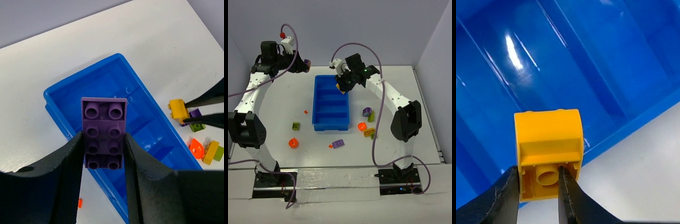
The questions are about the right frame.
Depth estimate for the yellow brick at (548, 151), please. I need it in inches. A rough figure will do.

The yellow brick at (548, 151) lies at roughly 5 in from the camera.

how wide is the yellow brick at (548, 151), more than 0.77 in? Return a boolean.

true

